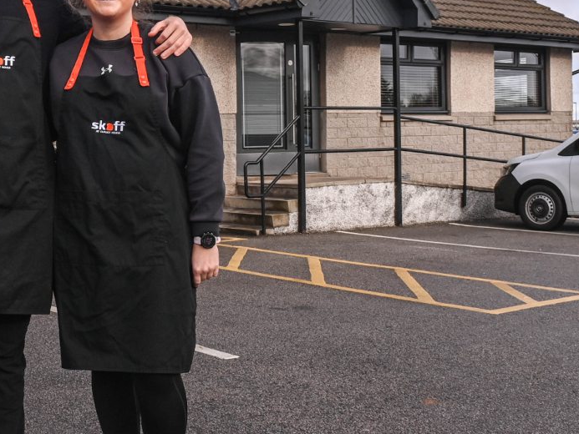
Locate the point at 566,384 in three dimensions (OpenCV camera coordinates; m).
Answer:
(1.45, 0.88, 5.49)

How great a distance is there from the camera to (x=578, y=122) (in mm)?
20822

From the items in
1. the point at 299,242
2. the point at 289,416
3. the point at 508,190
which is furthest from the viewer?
the point at 508,190

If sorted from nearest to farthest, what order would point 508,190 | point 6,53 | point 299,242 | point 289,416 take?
1. point 6,53
2. point 289,416
3. point 299,242
4. point 508,190

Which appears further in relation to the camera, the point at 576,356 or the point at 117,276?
the point at 576,356

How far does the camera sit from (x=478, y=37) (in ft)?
59.1

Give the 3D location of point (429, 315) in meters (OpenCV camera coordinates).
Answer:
(1.01, 0.72, 7.53)

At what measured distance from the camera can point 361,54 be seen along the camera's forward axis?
16.2 metres

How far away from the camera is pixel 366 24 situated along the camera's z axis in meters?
14.7

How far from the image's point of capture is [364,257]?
428 inches

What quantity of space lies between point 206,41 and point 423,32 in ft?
14.0

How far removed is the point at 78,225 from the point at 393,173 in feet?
46.5

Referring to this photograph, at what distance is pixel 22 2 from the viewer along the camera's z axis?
10.5 ft

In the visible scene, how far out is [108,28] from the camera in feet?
10.4

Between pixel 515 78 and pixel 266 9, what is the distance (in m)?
7.39

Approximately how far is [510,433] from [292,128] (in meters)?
10.7

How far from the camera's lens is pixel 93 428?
442 cm

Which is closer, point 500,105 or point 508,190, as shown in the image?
point 508,190

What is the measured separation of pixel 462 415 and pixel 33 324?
3303mm

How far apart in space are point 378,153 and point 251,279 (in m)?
7.88

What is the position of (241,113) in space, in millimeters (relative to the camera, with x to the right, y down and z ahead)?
(-726, -1557, 15040)

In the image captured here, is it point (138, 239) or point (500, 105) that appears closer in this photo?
point (138, 239)

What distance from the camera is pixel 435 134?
58.5ft
